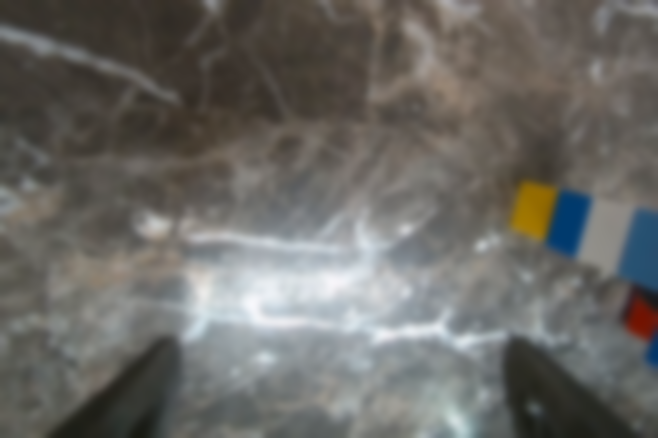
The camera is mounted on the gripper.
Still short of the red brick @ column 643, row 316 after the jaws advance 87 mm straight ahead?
yes

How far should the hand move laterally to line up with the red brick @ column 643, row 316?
Around 286 mm right.

